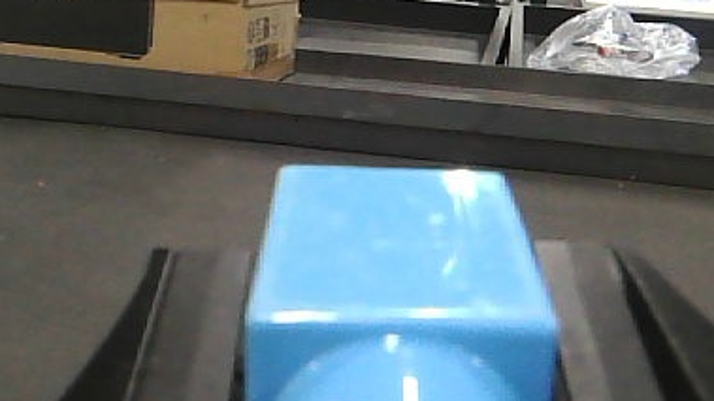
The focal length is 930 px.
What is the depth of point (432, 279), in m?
0.093
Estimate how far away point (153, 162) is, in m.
0.984
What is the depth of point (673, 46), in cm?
162.4
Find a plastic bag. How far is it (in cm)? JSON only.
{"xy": [600, 40], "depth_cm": 163.1}
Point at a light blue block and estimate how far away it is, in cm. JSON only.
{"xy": [402, 332], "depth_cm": 8.6}
